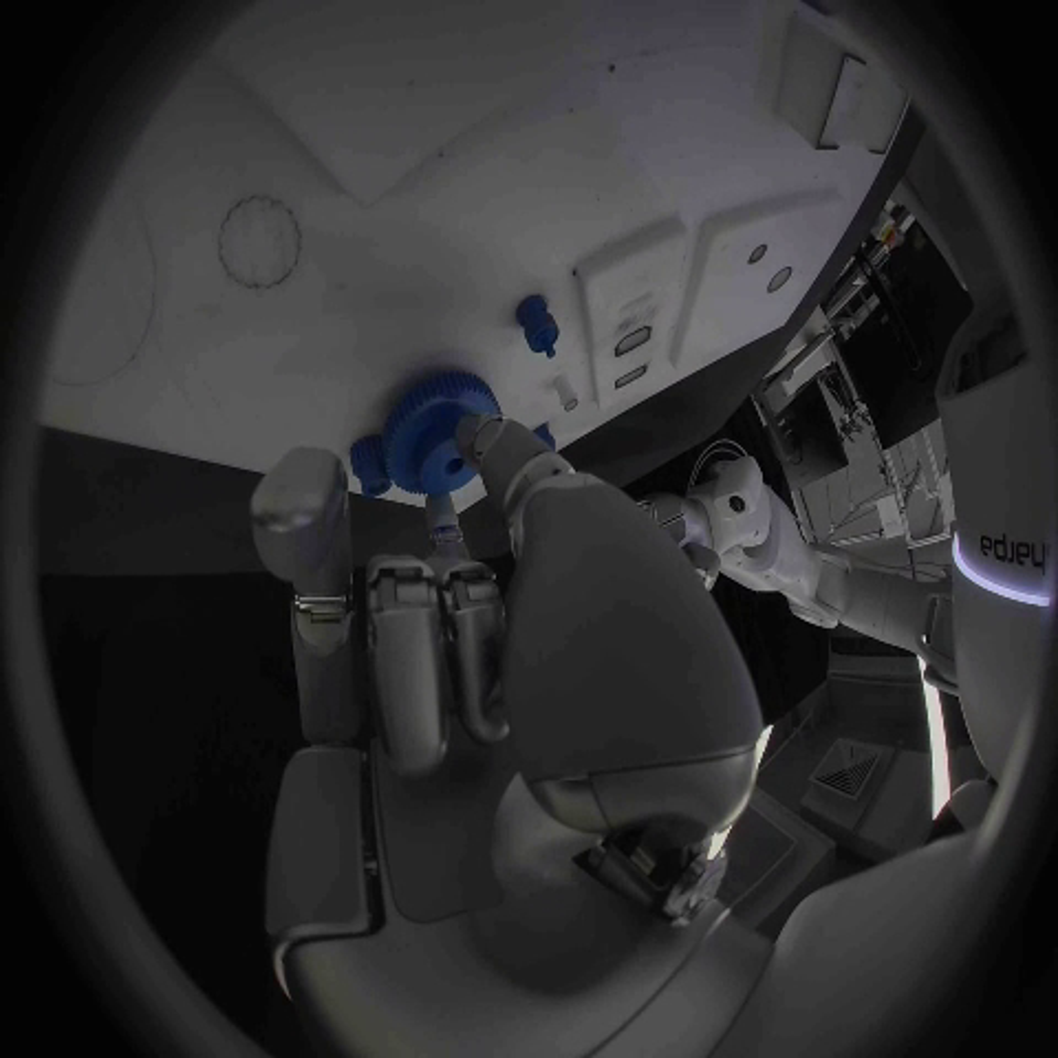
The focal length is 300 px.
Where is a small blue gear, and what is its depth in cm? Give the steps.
Position in the image: (419, 450)
Edges: (412, 493), (459, 374)
Size in pixels = √((459 - 412)² + (493 - 374)²) = 128 px
Actual size ≈ 5.9 cm
Depth = focal length · actual size / size in pixels = 300 · 5.9 / 128 = 13.8 cm
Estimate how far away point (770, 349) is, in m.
0.260
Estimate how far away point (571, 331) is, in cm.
13.7
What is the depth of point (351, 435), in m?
0.128
